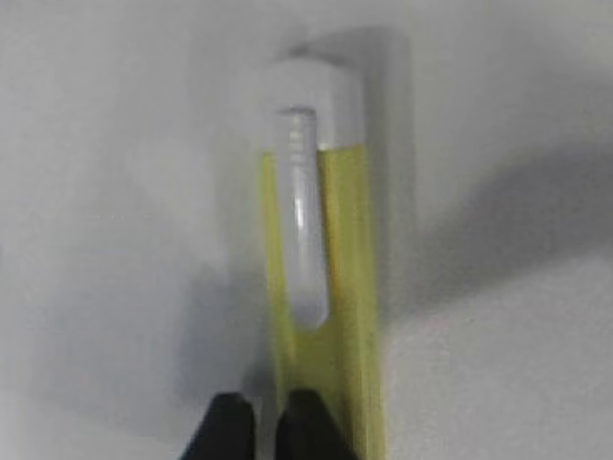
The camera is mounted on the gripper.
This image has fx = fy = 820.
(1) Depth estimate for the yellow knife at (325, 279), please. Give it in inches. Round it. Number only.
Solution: 5
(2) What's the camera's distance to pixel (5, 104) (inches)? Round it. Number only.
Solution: 5
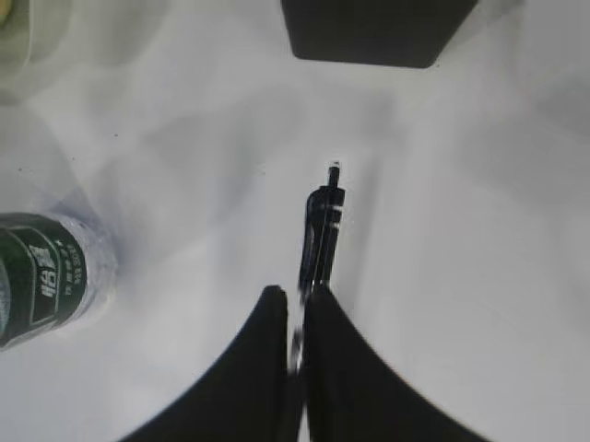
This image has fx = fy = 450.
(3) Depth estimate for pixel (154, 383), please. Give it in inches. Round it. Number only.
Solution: 10
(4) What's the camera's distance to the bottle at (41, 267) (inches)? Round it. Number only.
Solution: 8
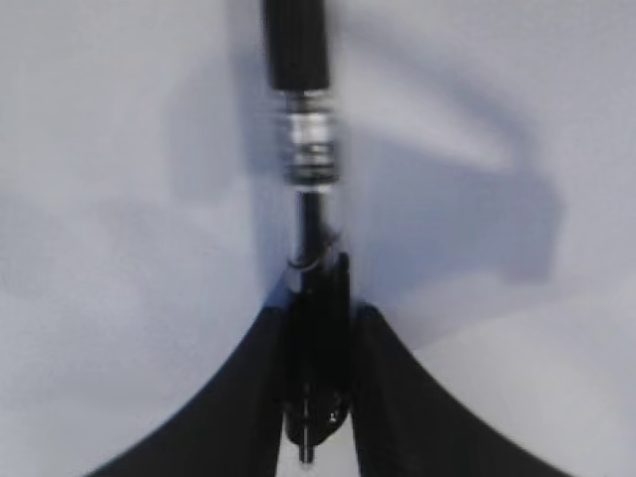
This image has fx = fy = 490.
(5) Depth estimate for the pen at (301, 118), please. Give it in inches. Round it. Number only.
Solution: 4
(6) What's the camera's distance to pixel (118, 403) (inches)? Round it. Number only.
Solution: 5
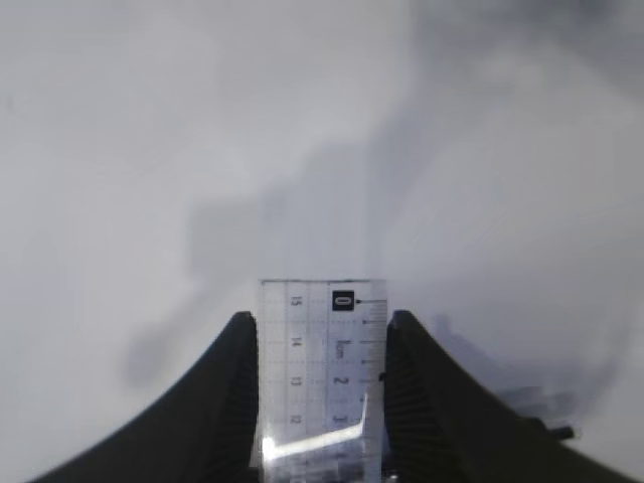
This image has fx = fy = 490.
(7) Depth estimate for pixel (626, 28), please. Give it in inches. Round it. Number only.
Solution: 6
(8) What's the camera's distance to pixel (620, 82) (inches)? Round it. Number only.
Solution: 6
